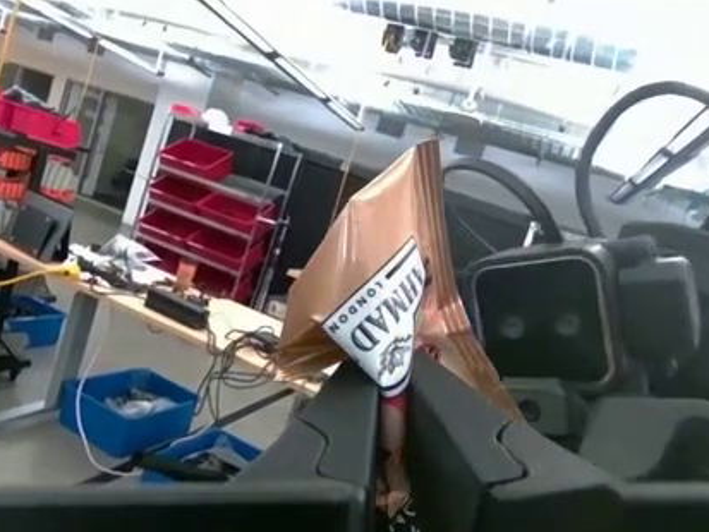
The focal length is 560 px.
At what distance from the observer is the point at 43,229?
7.737 feet

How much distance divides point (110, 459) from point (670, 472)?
8.815 ft

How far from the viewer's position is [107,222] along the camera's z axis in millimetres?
5152

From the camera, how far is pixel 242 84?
5456 millimetres

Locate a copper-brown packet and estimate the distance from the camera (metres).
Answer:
(376, 287), 0.097 metres

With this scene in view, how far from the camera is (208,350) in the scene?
198.7 centimetres

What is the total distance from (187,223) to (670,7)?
395.0 centimetres

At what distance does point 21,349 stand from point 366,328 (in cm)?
344.3

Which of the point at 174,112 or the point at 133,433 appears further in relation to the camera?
the point at 174,112

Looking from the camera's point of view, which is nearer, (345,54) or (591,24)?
(591,24)

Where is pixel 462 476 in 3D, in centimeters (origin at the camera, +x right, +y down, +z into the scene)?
(1.3, 2.6, 6.7)

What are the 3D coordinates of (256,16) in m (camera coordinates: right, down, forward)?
(-0.784, -1.981, 4.433)

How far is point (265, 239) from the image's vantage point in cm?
508.2

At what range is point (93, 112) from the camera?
5.38 meters

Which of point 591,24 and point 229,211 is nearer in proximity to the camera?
point 591,24

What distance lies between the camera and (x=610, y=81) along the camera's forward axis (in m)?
3.90

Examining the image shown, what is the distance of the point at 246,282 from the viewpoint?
500.7 centimetres

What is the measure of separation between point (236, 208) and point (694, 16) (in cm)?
362.5
